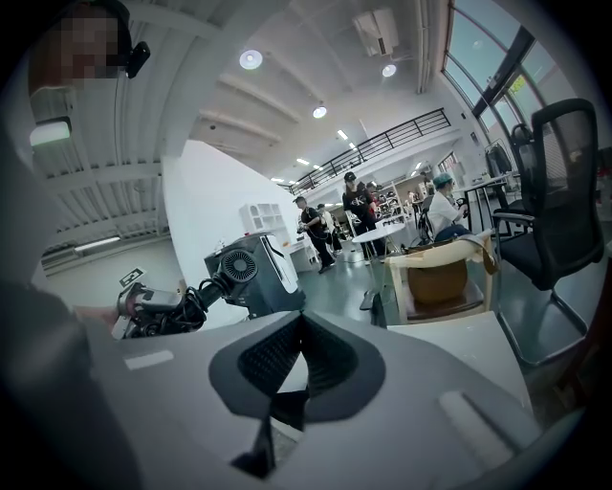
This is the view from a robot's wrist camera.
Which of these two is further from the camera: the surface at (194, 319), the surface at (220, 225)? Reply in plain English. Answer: The more distant is the surface at (220, 225).
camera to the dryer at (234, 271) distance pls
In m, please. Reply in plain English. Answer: Roughly 0.25 meters.
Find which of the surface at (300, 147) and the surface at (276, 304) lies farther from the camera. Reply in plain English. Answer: The surface at (300, 147).
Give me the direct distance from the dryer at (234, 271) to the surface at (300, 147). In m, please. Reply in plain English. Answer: roughly 7.59 meters
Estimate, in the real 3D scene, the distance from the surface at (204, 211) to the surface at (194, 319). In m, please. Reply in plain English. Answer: Straight line: 2.66 meters.
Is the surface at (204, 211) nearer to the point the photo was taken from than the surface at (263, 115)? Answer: Yes
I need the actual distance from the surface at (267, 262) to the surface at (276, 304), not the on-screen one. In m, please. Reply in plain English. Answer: Around 0.47 meters.
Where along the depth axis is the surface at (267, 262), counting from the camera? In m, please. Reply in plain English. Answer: Close to 1.57 meters.
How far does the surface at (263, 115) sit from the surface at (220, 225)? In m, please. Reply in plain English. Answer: Around 4.98 meters, point to point.
